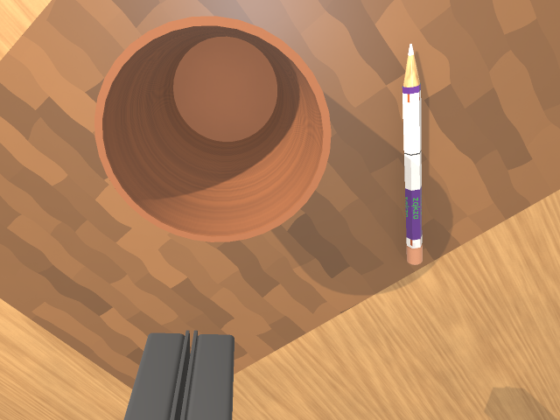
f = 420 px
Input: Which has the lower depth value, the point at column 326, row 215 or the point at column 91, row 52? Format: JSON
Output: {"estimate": "point at column 91, row 52"}
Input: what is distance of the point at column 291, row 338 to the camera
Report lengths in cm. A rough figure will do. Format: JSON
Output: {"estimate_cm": 34}
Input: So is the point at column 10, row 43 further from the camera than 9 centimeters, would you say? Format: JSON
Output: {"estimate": true}
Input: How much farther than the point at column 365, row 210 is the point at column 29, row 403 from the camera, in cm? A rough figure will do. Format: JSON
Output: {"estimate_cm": 8}
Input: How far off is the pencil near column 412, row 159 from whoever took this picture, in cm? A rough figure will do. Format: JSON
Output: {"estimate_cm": 25}
